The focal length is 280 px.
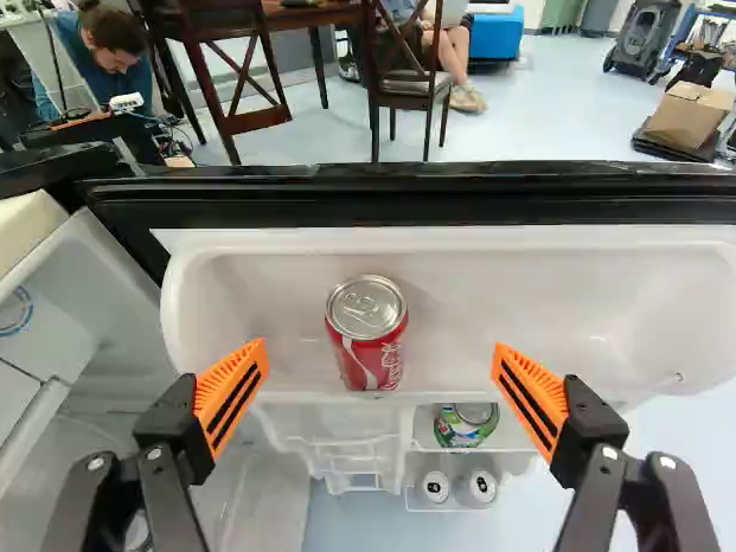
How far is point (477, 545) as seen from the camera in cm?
59.5

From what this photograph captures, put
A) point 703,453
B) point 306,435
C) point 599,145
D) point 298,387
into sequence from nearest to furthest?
1. point 298,387
2. point 306,435
3. point 703,453
4. point 599,145

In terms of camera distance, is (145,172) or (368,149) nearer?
(145,172)

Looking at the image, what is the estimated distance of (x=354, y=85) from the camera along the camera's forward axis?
10.398 ft

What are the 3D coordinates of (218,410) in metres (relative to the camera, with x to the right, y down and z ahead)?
(-0.066, 0.060, 0.127)

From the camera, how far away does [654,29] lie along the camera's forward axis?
2.798 metres

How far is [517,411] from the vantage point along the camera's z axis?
0.145 metres

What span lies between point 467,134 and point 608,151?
3.240 ft

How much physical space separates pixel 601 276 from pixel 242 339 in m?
0.288

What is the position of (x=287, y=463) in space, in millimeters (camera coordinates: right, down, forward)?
(-199, 466, 697)

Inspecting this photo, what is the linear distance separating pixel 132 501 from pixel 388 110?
2860mm

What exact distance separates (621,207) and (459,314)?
0.132 metres

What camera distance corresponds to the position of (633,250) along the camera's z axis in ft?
0.571

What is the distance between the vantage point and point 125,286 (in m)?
0.223

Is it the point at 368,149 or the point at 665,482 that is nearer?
the point at 665,482

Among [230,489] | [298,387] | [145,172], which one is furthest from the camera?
[230,489]

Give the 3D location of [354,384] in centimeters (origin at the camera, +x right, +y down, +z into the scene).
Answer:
(-1.0, 8.5, 22.0)

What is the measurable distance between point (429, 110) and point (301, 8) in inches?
36.05

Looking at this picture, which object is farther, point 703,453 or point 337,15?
point 337,15

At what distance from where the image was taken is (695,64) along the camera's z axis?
2.597m

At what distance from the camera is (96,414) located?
0.472 meters

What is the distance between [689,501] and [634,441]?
1001mm

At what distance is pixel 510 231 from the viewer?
176 millimetres
